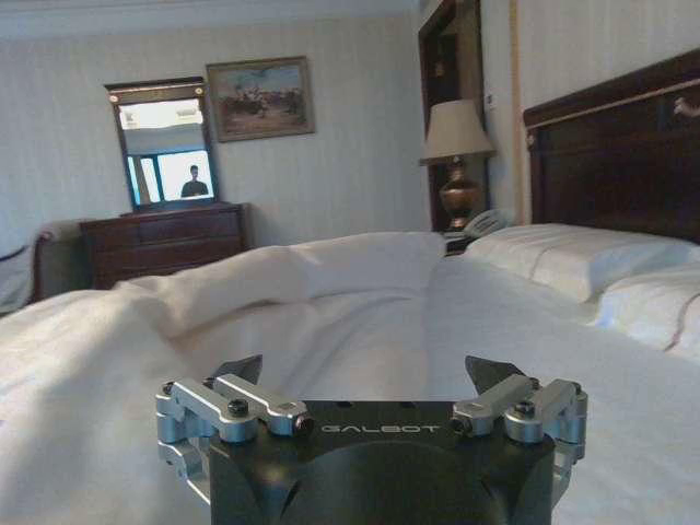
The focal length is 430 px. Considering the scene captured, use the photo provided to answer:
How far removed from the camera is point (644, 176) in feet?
4.466

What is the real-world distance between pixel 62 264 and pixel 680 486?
11.288ft

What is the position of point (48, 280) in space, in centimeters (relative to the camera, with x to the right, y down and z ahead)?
(-200.4, 10.1, 286.4)

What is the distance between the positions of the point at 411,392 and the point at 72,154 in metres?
3.708

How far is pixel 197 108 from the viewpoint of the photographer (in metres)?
3.354

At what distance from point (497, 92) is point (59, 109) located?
317.6cm

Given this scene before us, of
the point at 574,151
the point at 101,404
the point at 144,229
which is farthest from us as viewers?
the point at 144,229

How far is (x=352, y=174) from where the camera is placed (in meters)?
3.606

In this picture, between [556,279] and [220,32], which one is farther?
[220,32]

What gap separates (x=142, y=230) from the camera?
3050 mm

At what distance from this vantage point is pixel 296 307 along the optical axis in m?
0.587

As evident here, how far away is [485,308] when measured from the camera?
1131 mm

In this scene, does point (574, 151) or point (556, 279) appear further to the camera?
point (574, 151)

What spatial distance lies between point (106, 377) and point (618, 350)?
864 millimetres

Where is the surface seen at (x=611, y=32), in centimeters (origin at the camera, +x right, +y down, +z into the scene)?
(92.2, -80.9, 146.9)

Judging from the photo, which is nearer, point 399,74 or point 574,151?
point 574,151

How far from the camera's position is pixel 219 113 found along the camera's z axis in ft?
11.153

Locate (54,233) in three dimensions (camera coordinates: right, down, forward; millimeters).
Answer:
(-1906, -210, 2776)

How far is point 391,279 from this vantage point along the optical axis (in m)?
0.850

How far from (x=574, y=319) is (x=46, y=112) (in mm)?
3850

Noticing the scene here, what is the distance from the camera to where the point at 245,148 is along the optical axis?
3475 mm

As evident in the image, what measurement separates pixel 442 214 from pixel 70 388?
3.490m

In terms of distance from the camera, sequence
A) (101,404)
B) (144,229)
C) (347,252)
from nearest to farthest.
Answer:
(101,404) → (347,252) → (144,229)
